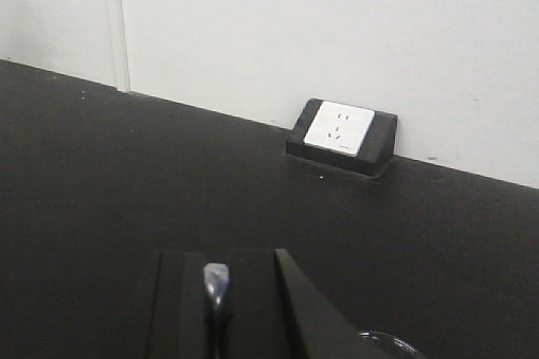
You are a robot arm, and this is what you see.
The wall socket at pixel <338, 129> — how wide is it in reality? About 0.085 m across.
